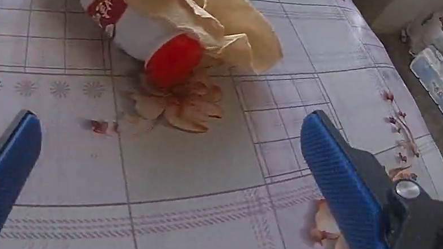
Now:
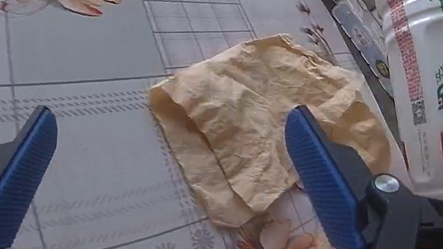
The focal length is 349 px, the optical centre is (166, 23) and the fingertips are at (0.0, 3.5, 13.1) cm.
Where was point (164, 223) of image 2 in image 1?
out of view
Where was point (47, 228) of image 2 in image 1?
out of view
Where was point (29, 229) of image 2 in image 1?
out of view
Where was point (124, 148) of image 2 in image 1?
out of view
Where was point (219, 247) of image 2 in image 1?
out of view
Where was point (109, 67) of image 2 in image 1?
[215, 182]
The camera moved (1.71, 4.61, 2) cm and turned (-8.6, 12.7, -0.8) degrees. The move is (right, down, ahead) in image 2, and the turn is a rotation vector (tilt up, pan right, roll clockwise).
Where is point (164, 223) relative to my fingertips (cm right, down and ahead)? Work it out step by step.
In image 1: out of view, so can't triangulate
Estimated depth ≈ 16.7 cm
Right of the camera ≈ -0.1 cm
Down from the camera ≈ 10.9 cm
From the fingertips = (right, down, depth) − fingertips = (-0.1, 10.9, 16.7) − (0.0, 3.5, 13.1) = (-0.1, 7.4, 3.6) cm
Between the fingers? no
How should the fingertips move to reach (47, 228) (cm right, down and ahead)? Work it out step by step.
In image 1: out of view, so can't triangulate
Estimated depth ≈ 14.0 cm
Right of the camera ≈ -5.8 cm
Down from the camera ≈ 9.9 cm
From the fingertips = (right, down, depth) − fingertips = (-5.8, 9.9, 14.0) − (0.0, 3.5, 13.1) = (-5.8, 6.4, 0.9) cm
Between the fingers? no
